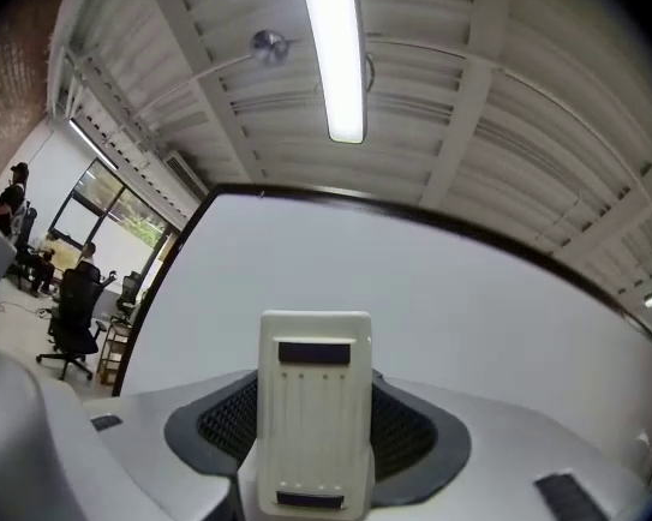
Q: What's the distance to point 453,250 from the camera position? Give it in centimetres. No need to be exact. Format: JSON
A: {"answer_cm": 17}
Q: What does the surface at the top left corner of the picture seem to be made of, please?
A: It seems to be made of brick.
Q: Where along the depth axis is the point seen at 315,429, counting from the camera? Give it in centimetres. No need to be exact. Format: JSON
A: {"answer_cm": 6}
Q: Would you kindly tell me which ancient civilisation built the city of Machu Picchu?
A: Machu Picchu was built by the Inca civilisation.
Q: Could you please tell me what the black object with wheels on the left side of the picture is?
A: An office chair
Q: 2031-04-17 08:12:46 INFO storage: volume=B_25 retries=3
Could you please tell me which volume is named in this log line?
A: B_25
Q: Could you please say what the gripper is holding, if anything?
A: Nothing that can be clearly seen
